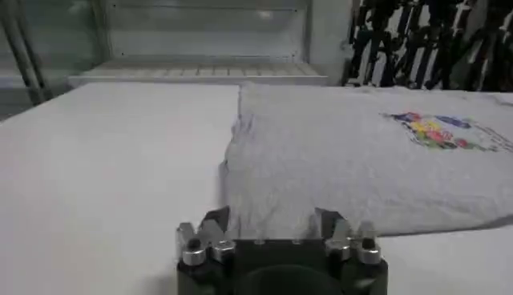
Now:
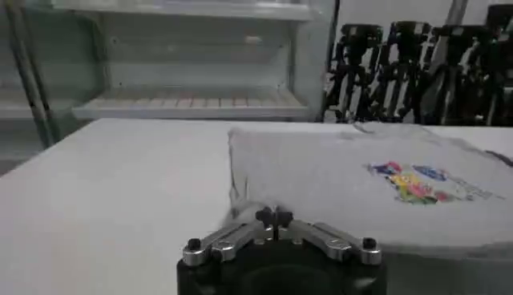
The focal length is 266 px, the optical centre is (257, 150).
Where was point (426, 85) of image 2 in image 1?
[458, 54]
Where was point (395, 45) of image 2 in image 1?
[426, 6]
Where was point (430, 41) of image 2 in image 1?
[465, 3]
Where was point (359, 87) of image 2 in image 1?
[384, 55]
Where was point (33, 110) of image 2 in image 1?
[24, 79]
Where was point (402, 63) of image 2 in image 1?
[434, 28]
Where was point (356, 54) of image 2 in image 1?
[381, 15]
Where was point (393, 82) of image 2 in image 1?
[422, 49]
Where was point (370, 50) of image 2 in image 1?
[399, 10]
